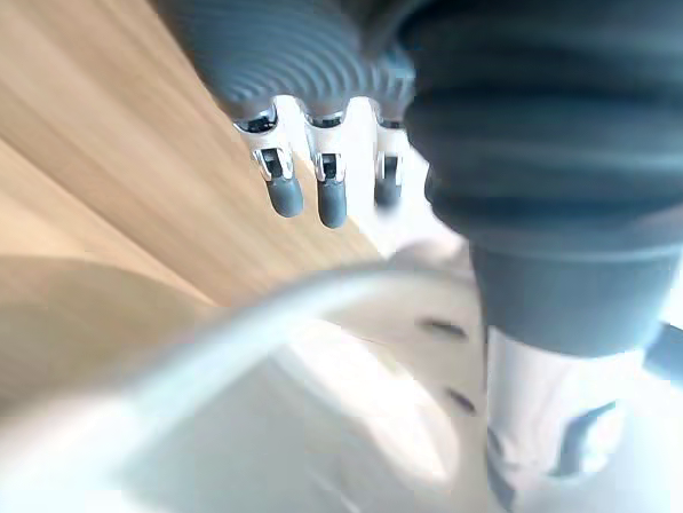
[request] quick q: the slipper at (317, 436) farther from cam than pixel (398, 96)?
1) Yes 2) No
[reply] 1
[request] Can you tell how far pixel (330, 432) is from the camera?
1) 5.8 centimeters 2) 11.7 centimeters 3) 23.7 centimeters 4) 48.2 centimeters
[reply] 2
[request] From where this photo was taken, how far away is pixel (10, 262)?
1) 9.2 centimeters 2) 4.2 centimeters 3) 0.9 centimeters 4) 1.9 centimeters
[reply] 1
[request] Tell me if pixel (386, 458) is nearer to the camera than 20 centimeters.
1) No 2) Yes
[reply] 2
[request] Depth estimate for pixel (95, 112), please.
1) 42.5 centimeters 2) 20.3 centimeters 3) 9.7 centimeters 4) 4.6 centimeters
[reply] 3
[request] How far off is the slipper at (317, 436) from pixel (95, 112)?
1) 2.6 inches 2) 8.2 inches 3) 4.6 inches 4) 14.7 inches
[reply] 3
